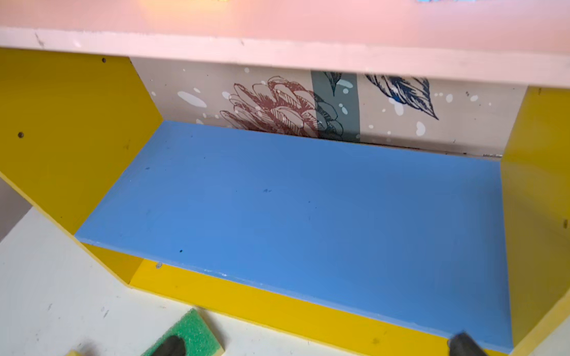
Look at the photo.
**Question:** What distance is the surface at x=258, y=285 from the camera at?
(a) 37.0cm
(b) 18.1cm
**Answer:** (a)

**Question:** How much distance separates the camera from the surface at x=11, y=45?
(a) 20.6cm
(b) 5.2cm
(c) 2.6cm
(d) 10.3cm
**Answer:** (a)

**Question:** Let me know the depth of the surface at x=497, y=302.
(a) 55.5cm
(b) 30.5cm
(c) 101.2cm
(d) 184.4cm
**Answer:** (b)

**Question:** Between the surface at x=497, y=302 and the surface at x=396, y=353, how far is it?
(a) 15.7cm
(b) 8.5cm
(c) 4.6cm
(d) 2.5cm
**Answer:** (a)

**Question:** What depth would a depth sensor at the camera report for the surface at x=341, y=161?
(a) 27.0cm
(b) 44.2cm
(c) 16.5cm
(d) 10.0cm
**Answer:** (b)

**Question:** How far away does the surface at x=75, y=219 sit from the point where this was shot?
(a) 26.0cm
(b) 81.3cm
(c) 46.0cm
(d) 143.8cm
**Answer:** (c)

